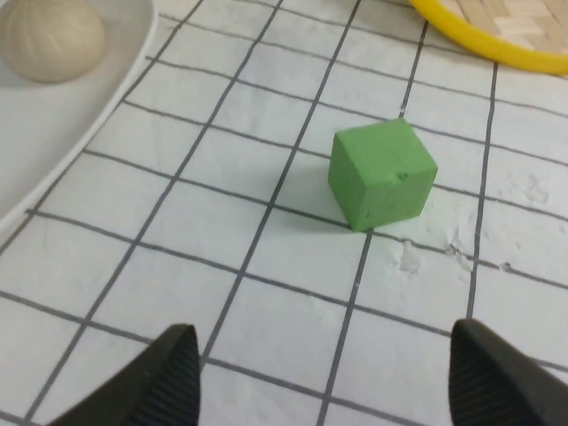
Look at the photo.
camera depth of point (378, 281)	22.8cm
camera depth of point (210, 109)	29.3cm
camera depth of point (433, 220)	25.1cm
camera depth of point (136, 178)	25.9cm
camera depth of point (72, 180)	25.6cm
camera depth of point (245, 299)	22.0cm
